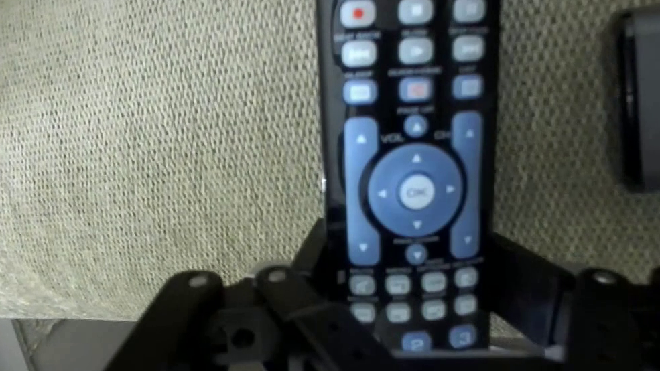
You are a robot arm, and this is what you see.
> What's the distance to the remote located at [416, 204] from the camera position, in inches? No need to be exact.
approximately 5 inches
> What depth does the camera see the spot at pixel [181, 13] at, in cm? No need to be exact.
approximately 21 centimeters
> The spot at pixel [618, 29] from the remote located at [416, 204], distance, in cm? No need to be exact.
approximately 7 centimeters
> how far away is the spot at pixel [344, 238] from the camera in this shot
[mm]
approximately 142 millimeters
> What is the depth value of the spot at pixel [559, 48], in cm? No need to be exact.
approximately 16 centimeters
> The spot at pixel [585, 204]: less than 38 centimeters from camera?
yes
